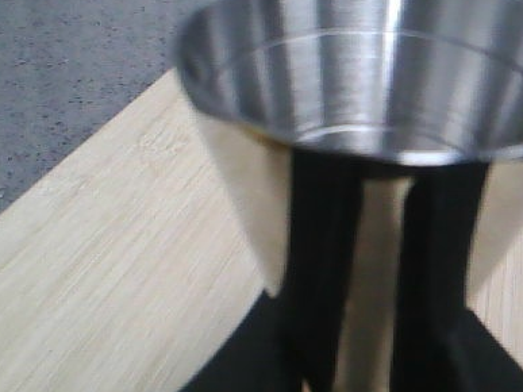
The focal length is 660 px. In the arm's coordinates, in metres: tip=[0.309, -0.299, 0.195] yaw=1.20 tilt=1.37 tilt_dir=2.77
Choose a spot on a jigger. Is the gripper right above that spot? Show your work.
Jigger: at (392, 114)
Where the gripper would land: (359, 317)
Error right in the image: about 0.002 m
Error up in the image: about 0.002 m
Image right, in the arm's axes = (cos(yaw), sin(yaw)) = (cos(1.20), sin(1.20)) = (0.362, 0.932)
Image up, in the arm's axes = (-sin(yaw), cos(yaw)) = (-0.932, 0.362)
Move = error right * image right + error up * image up = 0.002 * (0.362, 0.932) + 0.002 * (-0.932, 0.362) = (-0.001, 0.003) m
Goal = tip + move = (0.309, -0.299) + (-0.001, 0.003) = (0.308, -0.296) m
Distance to move = sqrt((-0.001)^2 + 0.003^2) = 0.003 m
Lined up (within 0.02 m)? 0.003 < 0.02, so yes
